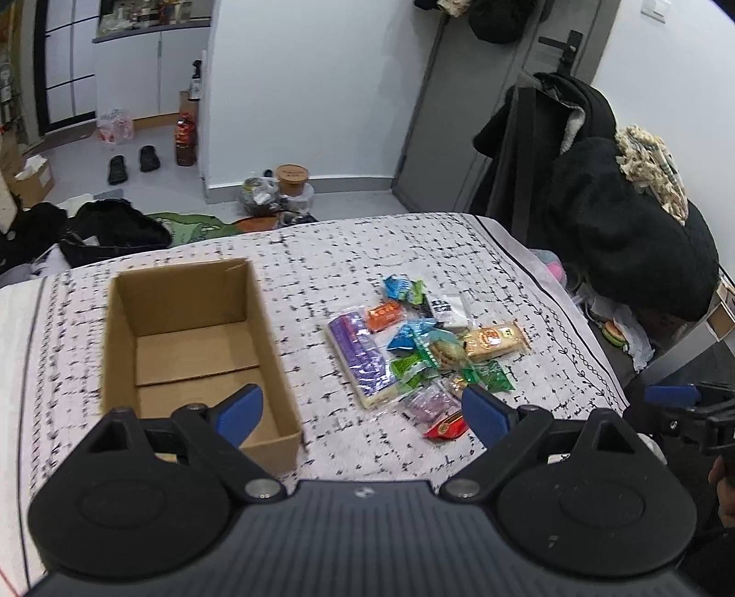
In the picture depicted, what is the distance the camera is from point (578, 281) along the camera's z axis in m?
0.609

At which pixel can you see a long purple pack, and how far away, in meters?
(361,355), 0.371 meters

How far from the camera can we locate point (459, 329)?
1.471 ft

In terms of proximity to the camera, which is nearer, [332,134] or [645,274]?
[645,274]

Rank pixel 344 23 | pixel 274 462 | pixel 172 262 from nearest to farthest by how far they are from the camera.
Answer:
pixel 274 462 < pixel 172 262 < pixel 344 23

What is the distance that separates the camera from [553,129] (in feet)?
1.781

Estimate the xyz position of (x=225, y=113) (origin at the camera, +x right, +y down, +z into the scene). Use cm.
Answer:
(-52.7, -74.2, 108.6)

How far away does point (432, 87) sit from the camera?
1274mm

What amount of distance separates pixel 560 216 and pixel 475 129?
0.805m

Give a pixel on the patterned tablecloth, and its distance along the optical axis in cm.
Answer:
[321, 258], 50.0 cm

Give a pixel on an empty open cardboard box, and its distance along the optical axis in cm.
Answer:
[183,349], 34.9 cm

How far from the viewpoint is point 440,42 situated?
1135 millimetres

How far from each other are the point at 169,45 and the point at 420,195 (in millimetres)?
1921

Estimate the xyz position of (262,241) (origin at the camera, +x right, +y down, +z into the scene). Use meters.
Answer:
(-0.152, -0.100, 0.501)

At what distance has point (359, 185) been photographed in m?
1.609

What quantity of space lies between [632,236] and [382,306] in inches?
18.77

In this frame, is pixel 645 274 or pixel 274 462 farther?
pixel 645 274

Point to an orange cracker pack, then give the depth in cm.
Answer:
(495, 340), 42.1 cm

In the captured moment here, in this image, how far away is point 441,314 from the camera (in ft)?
1.421

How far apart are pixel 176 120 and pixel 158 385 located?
2.314m

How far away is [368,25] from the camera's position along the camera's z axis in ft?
3.307
